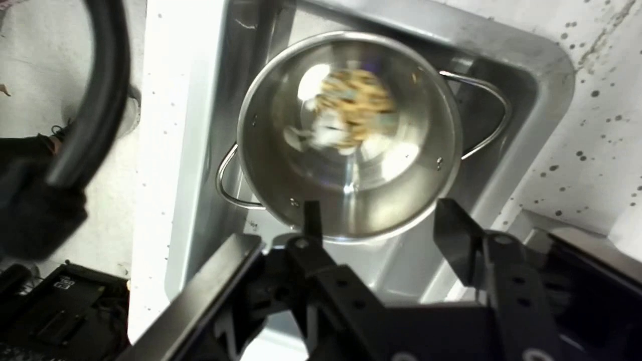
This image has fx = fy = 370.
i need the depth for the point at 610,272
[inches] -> About 4.0 inches.
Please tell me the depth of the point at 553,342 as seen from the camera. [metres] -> Looks like 0.074 metres.
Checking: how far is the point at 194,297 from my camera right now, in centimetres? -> 9.1 centimetres.
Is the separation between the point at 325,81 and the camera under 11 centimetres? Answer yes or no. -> no
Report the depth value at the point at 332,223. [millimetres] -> That's 249 millimetres.
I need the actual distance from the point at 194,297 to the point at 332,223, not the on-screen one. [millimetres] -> The distance is about 163 millimetres.
